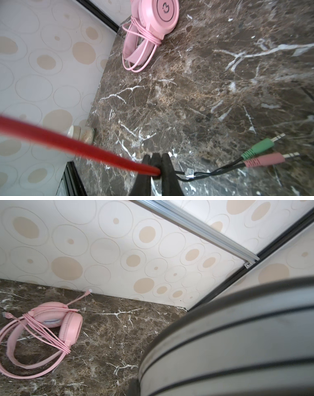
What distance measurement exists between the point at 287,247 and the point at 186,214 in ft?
1.673

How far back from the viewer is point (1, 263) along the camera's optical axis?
0.409 m

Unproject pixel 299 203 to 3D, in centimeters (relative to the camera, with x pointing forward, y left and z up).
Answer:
(57.4, -49.7, 30.8)

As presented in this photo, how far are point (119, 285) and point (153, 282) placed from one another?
16.6cm

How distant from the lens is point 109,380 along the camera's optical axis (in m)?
0.448

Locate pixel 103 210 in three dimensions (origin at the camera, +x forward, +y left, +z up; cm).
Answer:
(39.6, 15.5, 22.9)

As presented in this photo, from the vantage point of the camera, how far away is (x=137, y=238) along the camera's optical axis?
0.491m

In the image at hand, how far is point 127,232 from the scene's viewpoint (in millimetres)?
467

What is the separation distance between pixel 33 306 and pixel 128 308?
1.211 feet

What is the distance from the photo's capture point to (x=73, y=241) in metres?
0.435

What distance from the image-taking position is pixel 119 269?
1.880ft

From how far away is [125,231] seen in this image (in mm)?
461

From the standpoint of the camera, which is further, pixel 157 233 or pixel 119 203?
pixel 157 233

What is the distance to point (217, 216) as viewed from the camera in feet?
1.690

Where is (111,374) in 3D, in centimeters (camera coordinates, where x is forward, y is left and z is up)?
(46.4, 16.1, -25.4)

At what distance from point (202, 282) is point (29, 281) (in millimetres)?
786

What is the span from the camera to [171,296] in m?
0.823

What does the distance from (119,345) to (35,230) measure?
442mm

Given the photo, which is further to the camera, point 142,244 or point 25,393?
point 142,244

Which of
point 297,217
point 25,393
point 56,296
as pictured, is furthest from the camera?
point 297,217

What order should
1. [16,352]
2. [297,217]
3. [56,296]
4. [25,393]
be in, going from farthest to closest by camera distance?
[297,217]
[56,296]
[16,352]
[25,393]

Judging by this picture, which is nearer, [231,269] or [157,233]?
[157,233]

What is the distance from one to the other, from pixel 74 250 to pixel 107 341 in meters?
0.330
